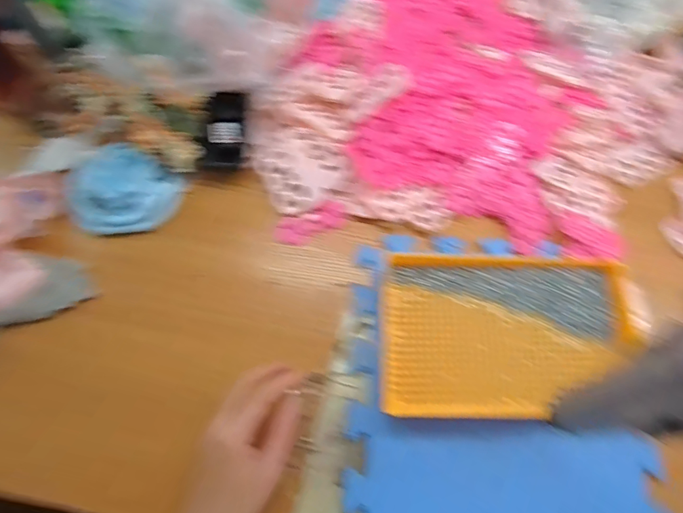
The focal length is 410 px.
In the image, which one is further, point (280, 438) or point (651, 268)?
point (651, 268)

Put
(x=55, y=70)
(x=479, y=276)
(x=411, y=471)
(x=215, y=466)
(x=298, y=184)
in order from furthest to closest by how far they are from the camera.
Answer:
(x=55, y=70)
(x=298, y=184)
(x=479, y=276)
(x=411, y=471)
(x=215, y=466)

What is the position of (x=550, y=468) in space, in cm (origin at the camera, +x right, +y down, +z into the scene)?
(18.8, 18.8, 36.2)

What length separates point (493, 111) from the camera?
482 mm

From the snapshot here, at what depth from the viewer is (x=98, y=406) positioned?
1.358ft

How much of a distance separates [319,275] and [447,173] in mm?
191

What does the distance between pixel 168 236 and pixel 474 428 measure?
0.371m

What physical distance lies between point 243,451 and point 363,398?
0.364ft

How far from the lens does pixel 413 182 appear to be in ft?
1.543

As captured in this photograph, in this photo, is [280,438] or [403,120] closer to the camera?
[280,438]

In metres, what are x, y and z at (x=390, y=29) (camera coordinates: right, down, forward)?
(0.067, -0.307, 0.529)

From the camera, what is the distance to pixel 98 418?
0.410 metres

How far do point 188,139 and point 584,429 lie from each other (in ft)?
1.681

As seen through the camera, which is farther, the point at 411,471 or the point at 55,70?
the point at 55,70

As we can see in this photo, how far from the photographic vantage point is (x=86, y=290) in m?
0.442

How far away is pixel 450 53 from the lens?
20.38 inches

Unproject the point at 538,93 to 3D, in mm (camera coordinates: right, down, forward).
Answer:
(261, -215, 503)

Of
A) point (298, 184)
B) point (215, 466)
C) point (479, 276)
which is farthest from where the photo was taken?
point (298, 184)

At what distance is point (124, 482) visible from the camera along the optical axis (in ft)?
1.260

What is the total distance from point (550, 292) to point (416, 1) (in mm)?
441

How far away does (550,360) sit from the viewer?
1.249 feet

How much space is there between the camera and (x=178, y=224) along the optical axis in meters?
0.476

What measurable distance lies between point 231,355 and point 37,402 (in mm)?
173
